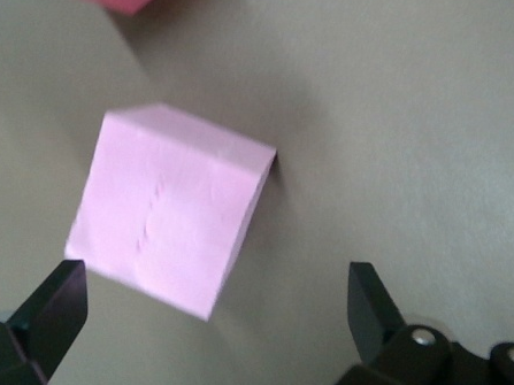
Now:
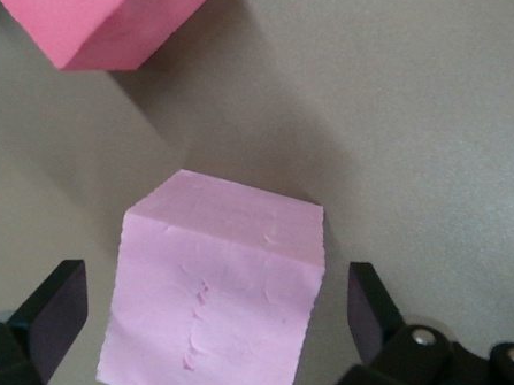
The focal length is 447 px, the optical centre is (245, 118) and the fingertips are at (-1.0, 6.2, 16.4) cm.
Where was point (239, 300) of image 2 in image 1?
[189, 197]
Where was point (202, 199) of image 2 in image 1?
[173, 123]
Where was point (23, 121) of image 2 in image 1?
[29, 48]
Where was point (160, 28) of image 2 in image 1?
out of view
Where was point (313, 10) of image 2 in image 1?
out of view
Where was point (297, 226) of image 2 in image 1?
[248, 151]
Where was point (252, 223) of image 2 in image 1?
[210, 142]
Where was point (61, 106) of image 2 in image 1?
[64, 38]
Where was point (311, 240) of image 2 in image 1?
[257, 160]
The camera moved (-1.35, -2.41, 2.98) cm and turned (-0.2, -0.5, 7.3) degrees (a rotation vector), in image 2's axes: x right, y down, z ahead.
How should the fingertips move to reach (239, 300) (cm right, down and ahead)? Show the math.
In image 1: (189, 197)
Lens distortion: small
Corrected for the turn = (189, 197) rotated by (0.2, 0.5, -7.3) degrees = (203, 202)
Disparity in y = 202 - 300 = -98 px
Pixels from centre = 202 - 118 = 84 px
Depth = (focal length * move down - pixels from centre * move ahead) / disparity = (447 * (-2.41) - 84 * 2.98) / (-98) = (-1077.27 - 250.32) / (-98) = -1327.59 / (-98) = 13.5 cm
Right of the camera = (x - centre x) * depth / focal length = (239 - 245) * 13.5 / 447 = -0.2 cm
Down from the camera = (y - centre y) * depth / focal length = (300 - 118) * 13.5 / 447 = 5.5 cm
From the fingertips = (right, down, depth) - fingertips = (-0.2, 5.5, 13.5) - (-1.0, 6.2, 16.4) = (0.8, -0.7, -2.9) cm
Between the fingers? maybe
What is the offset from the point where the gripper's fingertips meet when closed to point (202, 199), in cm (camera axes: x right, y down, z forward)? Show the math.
In image 1: (173, 123)
Lens distortion: small
Corrected for the turn = (173, 123) rotated by (0.2, 0.5, -7.3) degrees = (178, 130)
Disparity in y = 130 - 199 = -69 px
Pixels from centre = 130 - 118 = 12 px
Depth = (focal length * move down - pixels from centre * move ahead) / disparity = (447 * (-2.41) - 12 * 2.98) / (-69) = (-1077.27 - 35.76) / (-69) = -1113.03 / (-69) = 16.1 cm
Right of the camera = (x - centre x) * depth / focal length = (202 - 245) * 16.1 / 447 = -1.5 cm
Down from the camera = (y - centre y) * depth / focal length = (199 - 118) * 16.1 / 447 = 2.9 cm
From the fingertips = (right, down, depth) - fingertips = (-1.5, 2.9, 16.1) - (-1.0, 6.2, 16.4) = (-0.5, -3.3, -0.3) cm
Between the fingers? no
